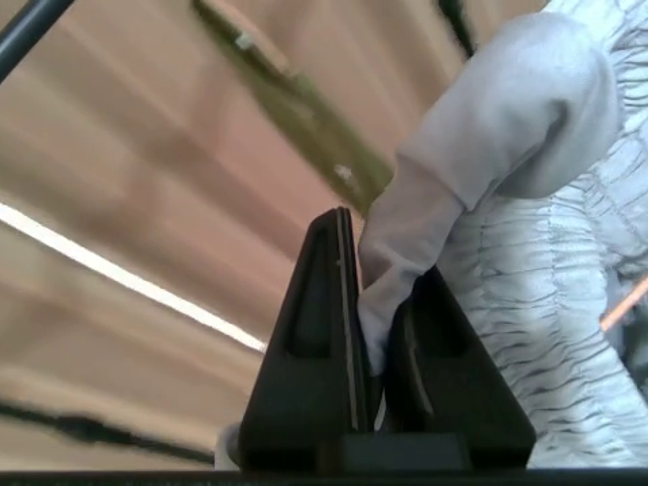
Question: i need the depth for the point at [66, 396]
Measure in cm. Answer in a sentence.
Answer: The distance between the camera and the point at [66, 396] comes out to 82.4 cm.

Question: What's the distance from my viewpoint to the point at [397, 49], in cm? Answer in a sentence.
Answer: The point at [397, 49] appears at a camera distance of 91.5 cm.

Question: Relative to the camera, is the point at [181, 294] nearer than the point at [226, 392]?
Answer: Yes.

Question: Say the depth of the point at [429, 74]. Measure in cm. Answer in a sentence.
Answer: The depth of the point at [429, 74] is 99.1 cm.

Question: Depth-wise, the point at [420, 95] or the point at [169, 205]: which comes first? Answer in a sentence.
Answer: The nearer to the camera, of the point at [420, 95] and the point at [169, 205], is the point at [169, 205].

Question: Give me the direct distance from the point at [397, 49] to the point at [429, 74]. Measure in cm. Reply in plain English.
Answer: Straight-line distance, the point at [397, 49] to the point at [429, 74]: 11.7 cm.

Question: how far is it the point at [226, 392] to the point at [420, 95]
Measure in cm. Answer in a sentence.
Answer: The point at [226, 392] and the point at [420, 95] are 84.4 cm apart.

